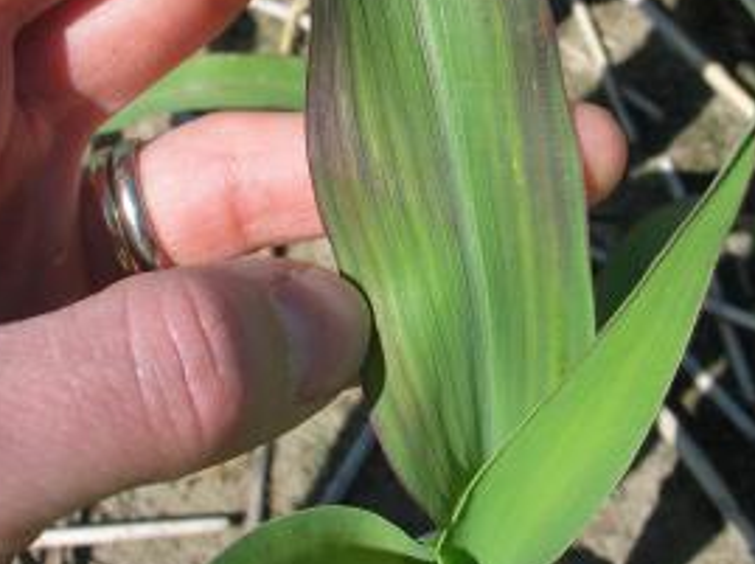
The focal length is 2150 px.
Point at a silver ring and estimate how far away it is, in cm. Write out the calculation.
Position in the image: (124, 209)
Opposite edges: (108, 147), (144, 270)
Span in pixels = √((144 - 108)² + (270 - 147)²) = 128 px
Actual span ≈ 1.9 cm
Distance = focal length × actual span / span in pixels = 2150 × 1.9 / 128 = 31.9 cm
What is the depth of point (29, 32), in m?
0.299
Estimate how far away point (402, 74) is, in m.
0.257
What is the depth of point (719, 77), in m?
0.335
